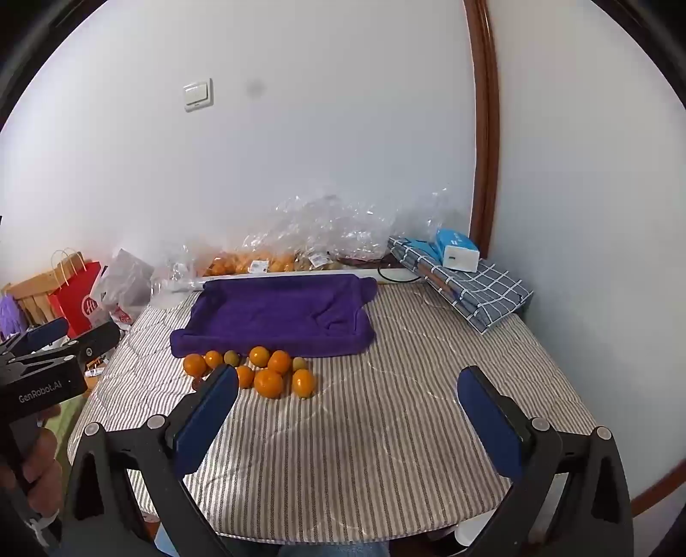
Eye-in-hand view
Q1. Say the depth of pixel 410,437. Report lengths in cm. Roughly is fine.
A1. 30cm.

Q2. Can you tell how far pixel 170,138 is from the camera in cm? Roughly is fine.
A2. 53cm.

Q3. How far into the scene is pixel 504,215, counting from the camera in cm? Roughly is fine.
A3. 62cm.

Q4. camera to pixel 432,215 distance pls
Report lengths in cm. Roughly is fine.
A4. 70cm.

